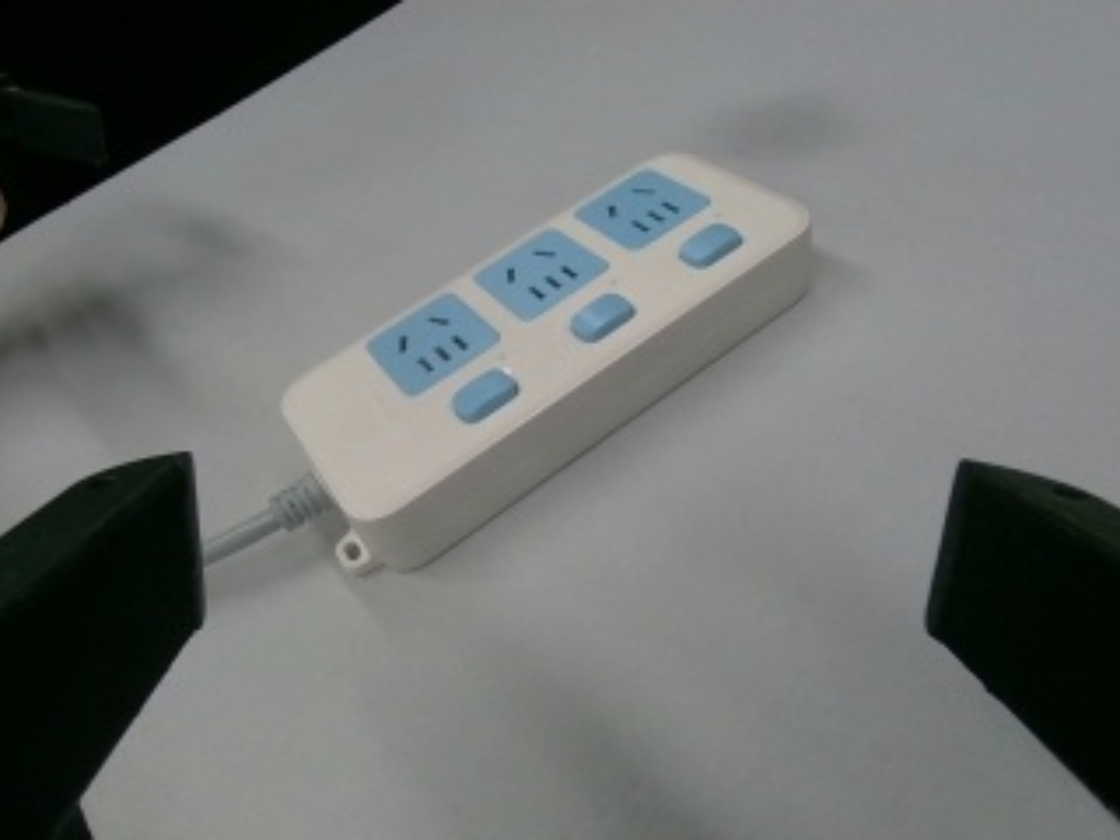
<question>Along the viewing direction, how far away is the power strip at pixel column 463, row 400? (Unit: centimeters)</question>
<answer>21.5 cm.</answer>
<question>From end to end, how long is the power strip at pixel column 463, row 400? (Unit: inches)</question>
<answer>6.4 in.</answer>
